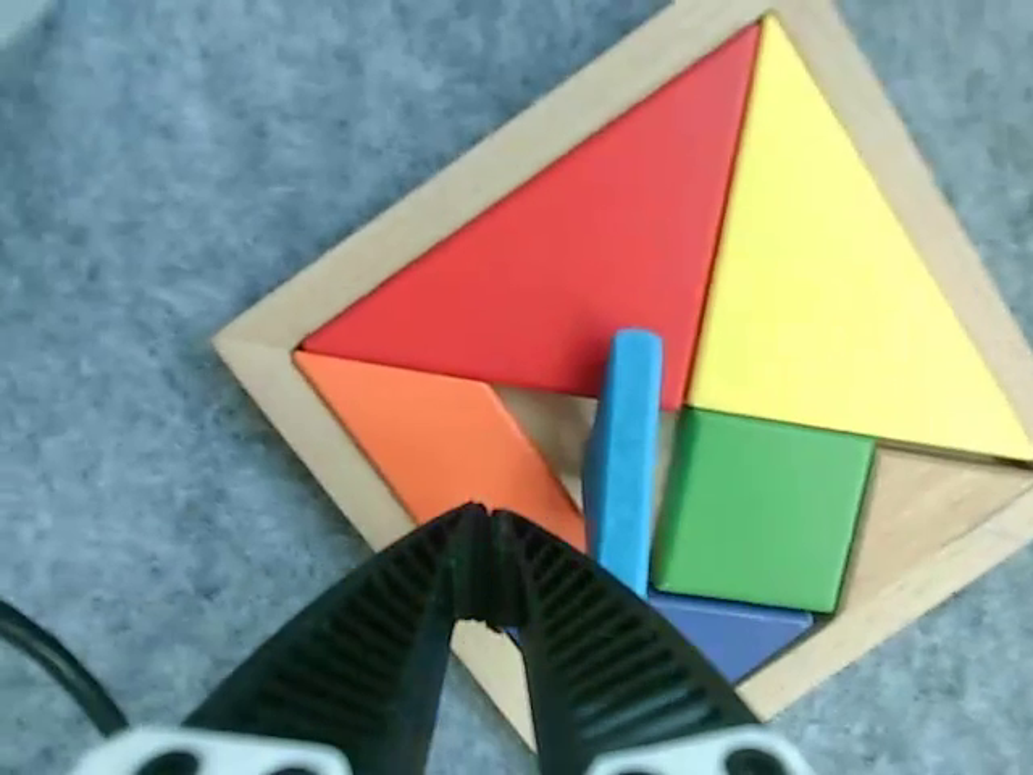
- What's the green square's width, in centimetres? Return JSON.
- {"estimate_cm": 3.6}
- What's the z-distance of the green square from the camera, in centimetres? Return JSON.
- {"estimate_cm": 13.5}
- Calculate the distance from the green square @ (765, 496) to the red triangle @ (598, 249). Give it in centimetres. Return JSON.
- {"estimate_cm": 5.5}
